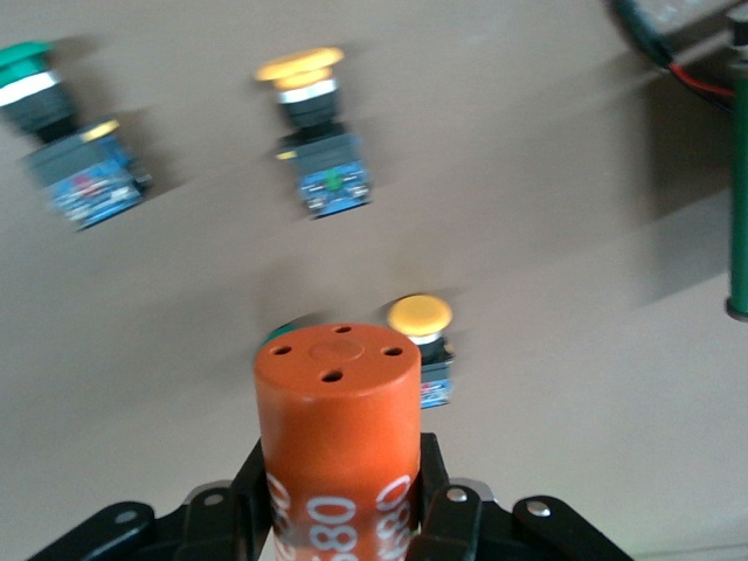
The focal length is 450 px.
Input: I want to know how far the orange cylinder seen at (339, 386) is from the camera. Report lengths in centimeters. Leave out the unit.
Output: 10.4
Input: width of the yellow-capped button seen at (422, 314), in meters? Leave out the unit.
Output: 0.040
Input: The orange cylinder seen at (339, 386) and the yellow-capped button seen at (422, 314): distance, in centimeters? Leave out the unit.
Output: 19.0
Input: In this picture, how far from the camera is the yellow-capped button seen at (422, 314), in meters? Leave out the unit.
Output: 0.290
